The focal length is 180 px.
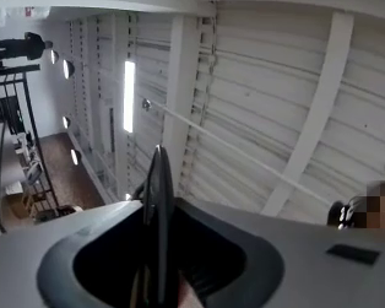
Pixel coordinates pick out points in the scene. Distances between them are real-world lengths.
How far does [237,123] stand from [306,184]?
3.424 feet

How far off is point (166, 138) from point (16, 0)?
96.32 inches

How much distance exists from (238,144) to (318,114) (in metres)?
1.09

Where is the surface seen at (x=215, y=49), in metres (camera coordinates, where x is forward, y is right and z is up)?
(2.019, 0.317, 1.235)

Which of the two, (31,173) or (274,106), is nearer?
(274,106)

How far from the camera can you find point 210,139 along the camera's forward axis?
8.806 ft

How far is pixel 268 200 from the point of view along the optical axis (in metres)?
1.99

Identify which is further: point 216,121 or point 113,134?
point 113,134

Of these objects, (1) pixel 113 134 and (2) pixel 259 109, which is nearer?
(2) pixel 259 109

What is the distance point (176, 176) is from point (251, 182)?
4.564 feet

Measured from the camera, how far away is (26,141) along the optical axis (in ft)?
8.05

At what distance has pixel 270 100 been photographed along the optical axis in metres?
1.88

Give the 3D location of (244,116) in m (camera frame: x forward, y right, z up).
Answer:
(2.159, 0.619, 0.428)

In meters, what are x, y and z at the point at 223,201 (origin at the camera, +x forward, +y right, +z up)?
(2.936, 0.481, -0.734)

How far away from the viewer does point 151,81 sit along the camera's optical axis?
3.08 m

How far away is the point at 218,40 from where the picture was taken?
6.326 feet

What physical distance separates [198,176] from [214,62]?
1820mm

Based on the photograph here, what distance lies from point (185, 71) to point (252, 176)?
5.151 feet

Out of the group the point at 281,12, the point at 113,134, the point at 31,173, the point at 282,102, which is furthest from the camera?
the point at 113,134

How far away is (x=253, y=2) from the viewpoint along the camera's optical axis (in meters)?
1.49

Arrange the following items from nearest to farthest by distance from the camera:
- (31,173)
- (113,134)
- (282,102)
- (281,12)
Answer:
1. (281,12)
2. (282,102)
3. (31,173)
4. (113,134)

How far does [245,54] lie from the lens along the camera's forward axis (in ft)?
5.97

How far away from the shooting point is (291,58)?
155.1 centimetres
